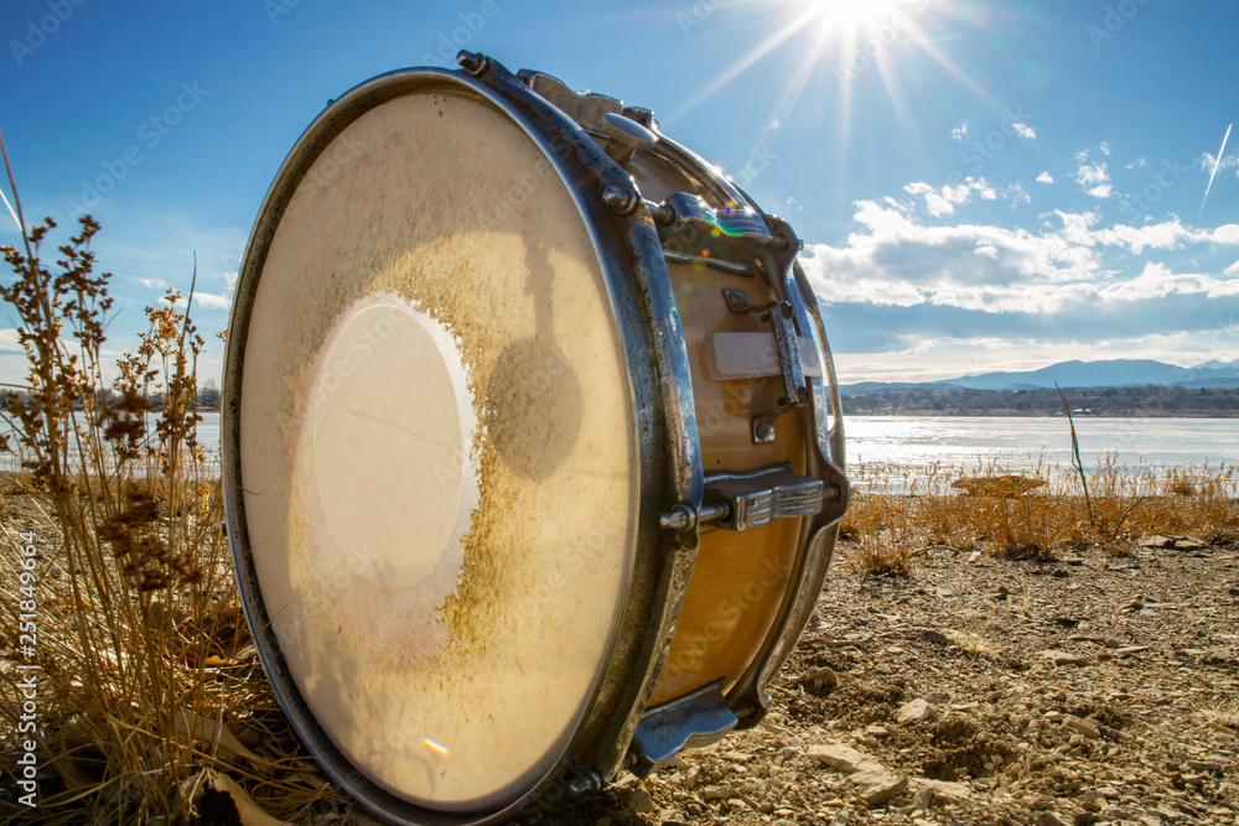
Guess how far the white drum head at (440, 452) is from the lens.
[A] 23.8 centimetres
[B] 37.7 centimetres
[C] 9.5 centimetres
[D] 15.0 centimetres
[B]
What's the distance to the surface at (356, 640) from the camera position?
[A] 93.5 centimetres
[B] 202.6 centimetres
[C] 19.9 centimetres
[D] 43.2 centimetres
[D]
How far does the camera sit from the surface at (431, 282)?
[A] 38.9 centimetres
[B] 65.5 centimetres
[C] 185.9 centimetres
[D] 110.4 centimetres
[A]
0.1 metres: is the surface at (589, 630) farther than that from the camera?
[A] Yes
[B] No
[A]
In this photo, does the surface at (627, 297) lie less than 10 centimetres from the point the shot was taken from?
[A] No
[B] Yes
[A]
